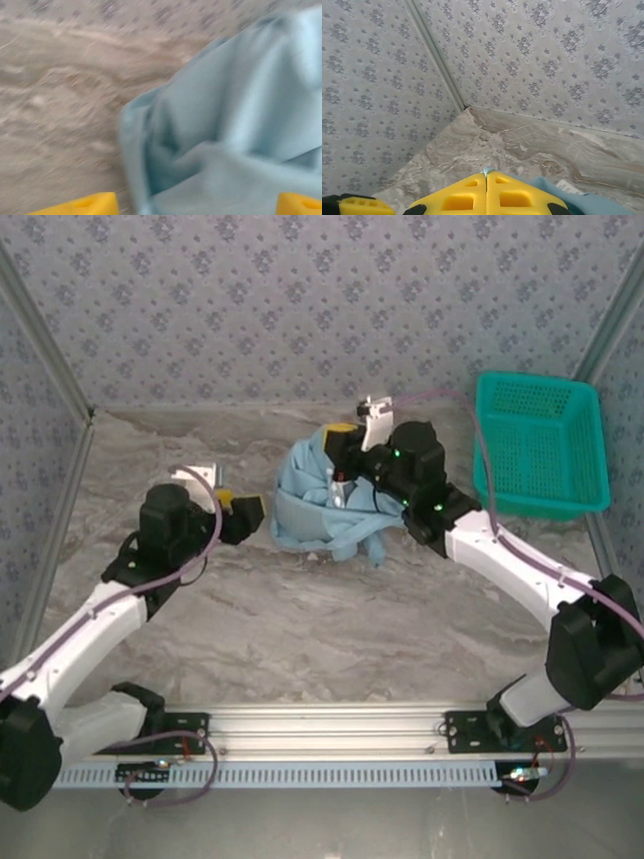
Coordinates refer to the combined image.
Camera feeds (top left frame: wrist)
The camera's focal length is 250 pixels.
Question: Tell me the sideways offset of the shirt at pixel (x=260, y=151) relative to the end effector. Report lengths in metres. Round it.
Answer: Best guess: 0.04 m right.

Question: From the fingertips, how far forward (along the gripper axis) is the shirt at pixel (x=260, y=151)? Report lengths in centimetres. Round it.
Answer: Around 7 cm to go.

